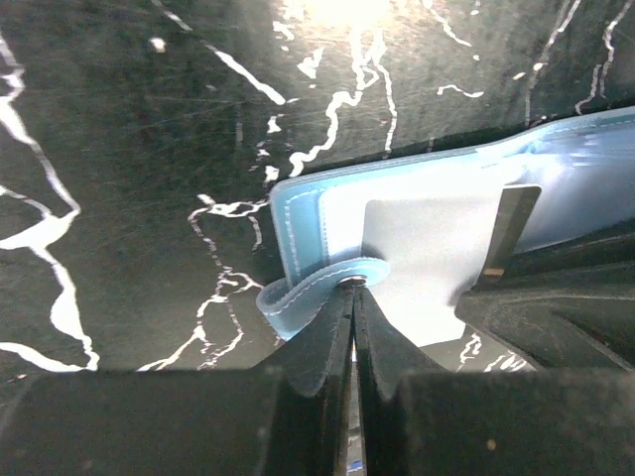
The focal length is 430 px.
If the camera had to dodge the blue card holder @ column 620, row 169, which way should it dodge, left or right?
left
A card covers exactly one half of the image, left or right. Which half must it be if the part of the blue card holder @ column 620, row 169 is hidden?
right
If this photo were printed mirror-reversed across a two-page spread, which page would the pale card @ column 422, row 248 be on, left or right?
left
